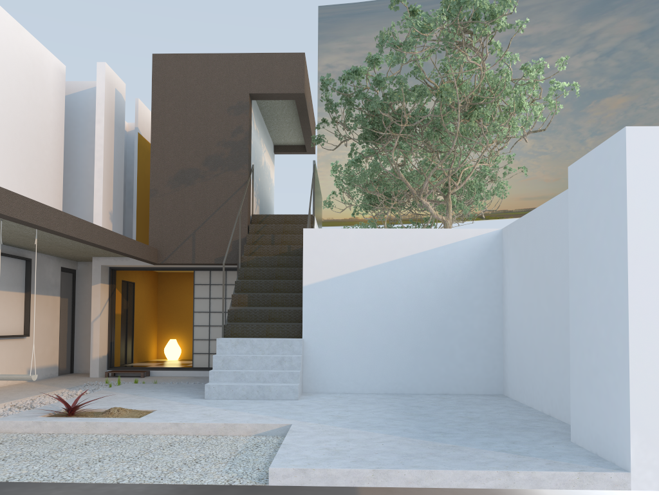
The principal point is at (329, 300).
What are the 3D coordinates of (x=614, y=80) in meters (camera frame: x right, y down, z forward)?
(9.44, -7.32, 18.84)

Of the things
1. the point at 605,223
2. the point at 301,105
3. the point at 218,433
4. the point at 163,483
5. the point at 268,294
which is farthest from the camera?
the point at 301,105

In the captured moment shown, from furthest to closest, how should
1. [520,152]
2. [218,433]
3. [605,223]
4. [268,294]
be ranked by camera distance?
1. [520,152]
2. [268,294]
3. [218,433]
4. [605,223]

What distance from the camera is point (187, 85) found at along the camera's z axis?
1013 cm

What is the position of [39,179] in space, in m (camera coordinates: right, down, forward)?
(-5.00, -2.10, 9.79)

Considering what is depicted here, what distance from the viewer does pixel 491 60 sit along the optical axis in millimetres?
20884

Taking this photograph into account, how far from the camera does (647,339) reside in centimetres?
367

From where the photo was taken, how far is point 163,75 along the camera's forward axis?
1015 cm

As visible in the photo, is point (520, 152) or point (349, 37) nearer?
point (520, 152)

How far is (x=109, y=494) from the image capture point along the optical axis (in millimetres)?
5598

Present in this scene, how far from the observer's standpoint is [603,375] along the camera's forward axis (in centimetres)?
404

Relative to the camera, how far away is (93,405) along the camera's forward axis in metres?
6.46

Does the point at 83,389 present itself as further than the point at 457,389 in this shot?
Yes

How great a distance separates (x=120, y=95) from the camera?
11191 mm

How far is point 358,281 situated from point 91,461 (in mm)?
4368

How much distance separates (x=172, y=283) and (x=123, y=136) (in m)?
3.60

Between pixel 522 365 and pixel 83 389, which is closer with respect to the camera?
pixel 522 365

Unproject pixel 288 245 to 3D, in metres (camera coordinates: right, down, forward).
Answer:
(-0.68, -0.92, 9.49)

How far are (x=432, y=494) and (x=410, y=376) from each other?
221cm

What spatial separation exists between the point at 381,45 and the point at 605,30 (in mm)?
15721

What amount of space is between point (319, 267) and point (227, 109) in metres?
4.10

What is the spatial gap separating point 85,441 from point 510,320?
5.16 metres

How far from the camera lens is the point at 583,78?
63.7 feet
